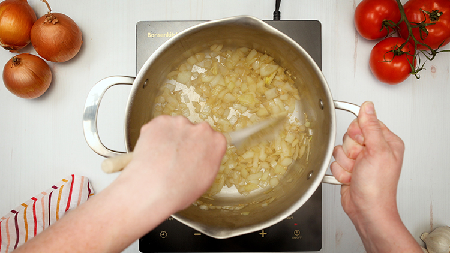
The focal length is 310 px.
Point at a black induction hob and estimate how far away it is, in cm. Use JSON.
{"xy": [266, 238], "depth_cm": 45.9}
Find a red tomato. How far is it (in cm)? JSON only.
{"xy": [390, 64], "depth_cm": 45.5}
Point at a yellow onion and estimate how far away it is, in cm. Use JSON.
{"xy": [27, 75], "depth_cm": 45.1}
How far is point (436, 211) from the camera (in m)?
0.499
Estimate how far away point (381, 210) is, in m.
0.364
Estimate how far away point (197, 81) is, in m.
0.485
